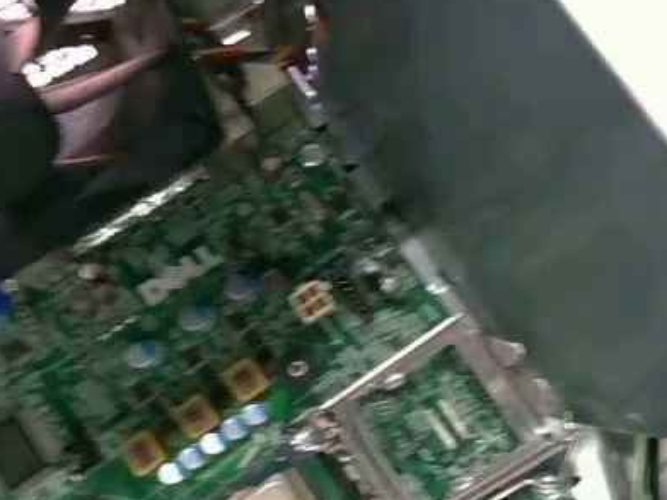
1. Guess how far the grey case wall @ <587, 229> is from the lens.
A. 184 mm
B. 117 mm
B
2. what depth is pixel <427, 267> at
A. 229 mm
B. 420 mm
A
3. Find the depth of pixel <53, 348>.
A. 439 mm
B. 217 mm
B
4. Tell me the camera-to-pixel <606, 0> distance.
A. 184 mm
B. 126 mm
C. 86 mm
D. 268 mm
C
